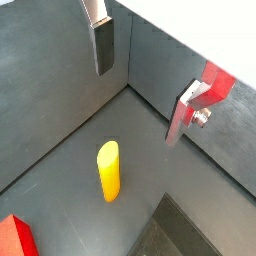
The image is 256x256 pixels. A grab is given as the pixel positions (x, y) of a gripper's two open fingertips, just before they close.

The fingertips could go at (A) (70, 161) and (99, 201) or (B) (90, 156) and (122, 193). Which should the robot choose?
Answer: B

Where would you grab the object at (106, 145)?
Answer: [[96, 146], [122, 195]]

